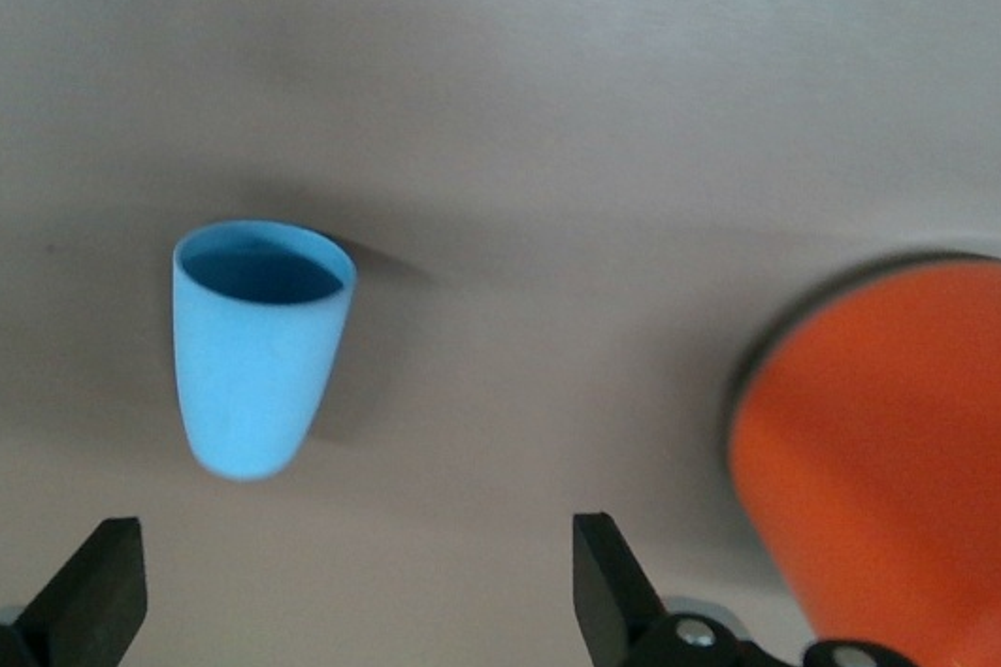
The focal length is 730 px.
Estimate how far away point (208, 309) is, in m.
0.291
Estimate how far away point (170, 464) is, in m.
0.409
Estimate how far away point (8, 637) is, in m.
0.107
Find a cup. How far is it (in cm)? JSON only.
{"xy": [255, 355], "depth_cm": 29.8}
